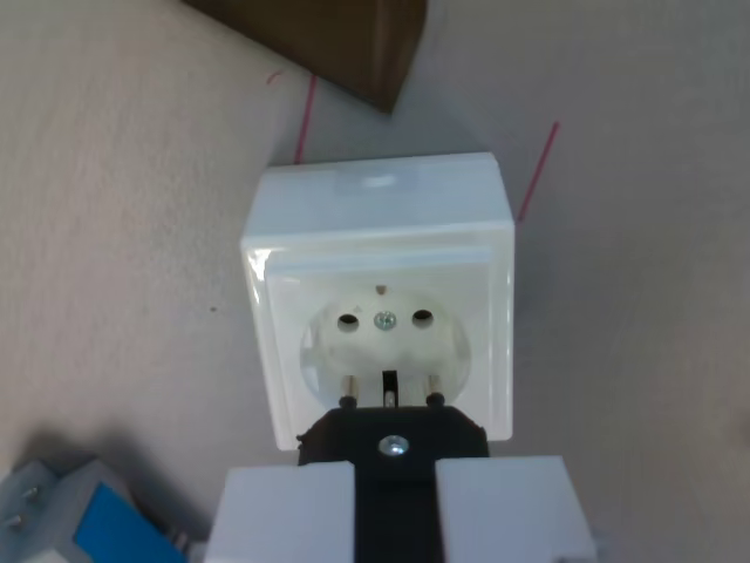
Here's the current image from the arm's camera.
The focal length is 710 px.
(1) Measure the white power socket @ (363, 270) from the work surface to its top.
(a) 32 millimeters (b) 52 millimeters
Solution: (b) 52 millimeters
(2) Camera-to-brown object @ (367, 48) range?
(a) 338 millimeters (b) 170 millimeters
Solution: (b) 170 millimeters
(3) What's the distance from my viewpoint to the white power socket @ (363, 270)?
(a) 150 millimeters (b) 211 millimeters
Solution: (a) 150 millimeters
